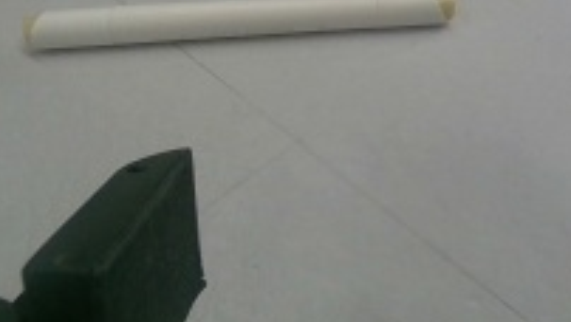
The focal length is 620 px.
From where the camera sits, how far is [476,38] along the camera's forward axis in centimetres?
21.7

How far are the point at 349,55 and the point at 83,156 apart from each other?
0.092m

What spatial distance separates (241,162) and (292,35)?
60mm

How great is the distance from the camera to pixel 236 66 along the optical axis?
0.692ft

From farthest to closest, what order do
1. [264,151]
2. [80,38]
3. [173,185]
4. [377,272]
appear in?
[80,38] > [264,151] > [377,272] > [173,185]

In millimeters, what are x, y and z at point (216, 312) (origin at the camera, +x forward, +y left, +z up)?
(154, 17, -37)

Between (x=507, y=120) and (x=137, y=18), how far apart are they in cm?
12.7

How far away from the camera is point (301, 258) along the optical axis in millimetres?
163

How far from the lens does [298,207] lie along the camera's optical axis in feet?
0.568

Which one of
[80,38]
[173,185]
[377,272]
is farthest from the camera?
[80,38]

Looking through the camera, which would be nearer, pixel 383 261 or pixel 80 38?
pixel 383 261

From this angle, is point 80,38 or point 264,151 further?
point 80,38

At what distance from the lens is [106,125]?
0.643 ft

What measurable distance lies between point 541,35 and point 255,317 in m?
0.146

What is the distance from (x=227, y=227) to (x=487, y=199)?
7.4 cm

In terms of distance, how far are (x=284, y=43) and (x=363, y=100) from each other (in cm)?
3.9

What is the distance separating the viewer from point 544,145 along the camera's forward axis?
183 mm

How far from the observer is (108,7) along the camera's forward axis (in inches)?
8.55

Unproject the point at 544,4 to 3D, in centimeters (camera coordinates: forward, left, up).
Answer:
(22.8, -10.0, 6.1)

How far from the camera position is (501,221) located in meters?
0.166

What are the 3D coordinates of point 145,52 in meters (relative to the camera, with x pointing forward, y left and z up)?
(0.217, 0.047, 0.038)

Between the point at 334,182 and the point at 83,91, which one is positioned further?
the point at 83,91

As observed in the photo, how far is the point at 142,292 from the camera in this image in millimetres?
80
